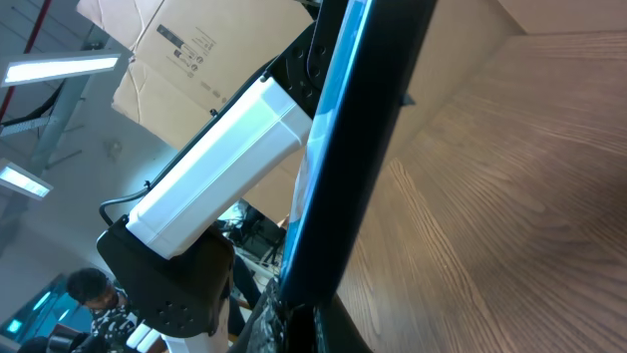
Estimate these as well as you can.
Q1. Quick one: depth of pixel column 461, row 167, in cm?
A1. Roughly 58.5 cm from the viewpoint.

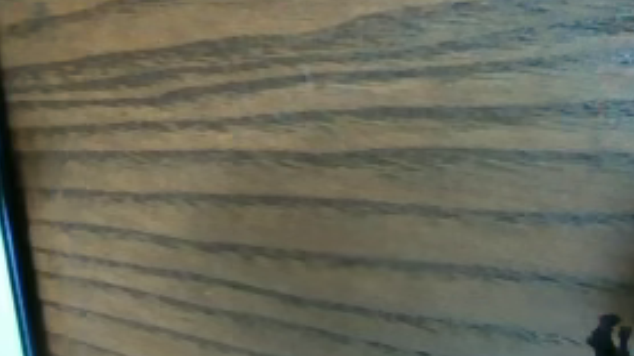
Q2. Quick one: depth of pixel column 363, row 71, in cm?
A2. Roughly 13.0 cm from the viewpoint.

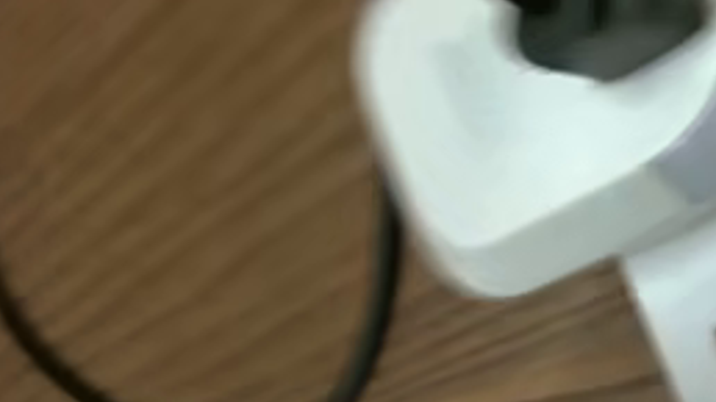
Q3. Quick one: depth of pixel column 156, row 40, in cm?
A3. Roughly 24.6 cm from the viewpoint.

